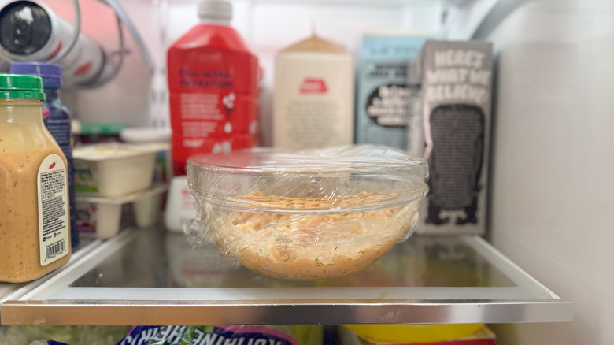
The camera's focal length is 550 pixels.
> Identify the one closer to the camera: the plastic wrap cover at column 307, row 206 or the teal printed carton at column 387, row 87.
plastic wrap cover
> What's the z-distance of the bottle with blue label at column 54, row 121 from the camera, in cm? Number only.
55.0
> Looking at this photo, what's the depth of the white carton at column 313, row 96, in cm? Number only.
72.7
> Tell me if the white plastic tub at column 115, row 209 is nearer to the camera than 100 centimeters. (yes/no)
yes
